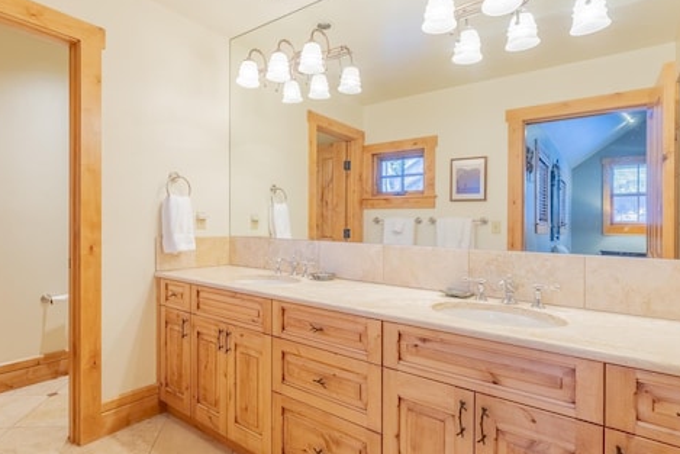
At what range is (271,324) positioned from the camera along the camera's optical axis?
1.71 meters

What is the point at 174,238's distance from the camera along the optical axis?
235 cm

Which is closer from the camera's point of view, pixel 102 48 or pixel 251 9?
pixel 102 48

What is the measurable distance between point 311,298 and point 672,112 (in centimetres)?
145

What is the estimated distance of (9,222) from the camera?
2580 millimetres

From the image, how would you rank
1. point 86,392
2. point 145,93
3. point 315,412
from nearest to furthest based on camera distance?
point 315,412, point 86,392, point 145,93

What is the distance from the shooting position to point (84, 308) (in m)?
1.97

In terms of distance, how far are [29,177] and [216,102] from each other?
1455mm

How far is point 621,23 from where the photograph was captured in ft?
5.35

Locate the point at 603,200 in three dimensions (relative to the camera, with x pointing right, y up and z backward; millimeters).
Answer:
(984, 91, -1609)

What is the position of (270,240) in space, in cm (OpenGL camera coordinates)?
(-48, -9, -262)

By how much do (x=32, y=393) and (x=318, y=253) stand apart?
2209mm

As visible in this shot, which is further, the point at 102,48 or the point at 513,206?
the point at 102,48

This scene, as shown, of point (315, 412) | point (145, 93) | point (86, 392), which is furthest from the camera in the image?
point (145, 93)

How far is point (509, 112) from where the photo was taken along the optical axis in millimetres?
1841

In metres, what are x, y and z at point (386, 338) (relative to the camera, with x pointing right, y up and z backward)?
(0.16, -0.39, -1.38)

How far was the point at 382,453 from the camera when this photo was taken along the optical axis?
138cm

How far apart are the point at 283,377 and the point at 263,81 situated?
1.97m

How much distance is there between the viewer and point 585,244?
1613 mm

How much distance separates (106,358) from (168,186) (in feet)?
3.55

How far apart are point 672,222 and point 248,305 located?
164 cm

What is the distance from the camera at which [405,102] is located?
6.90 feet
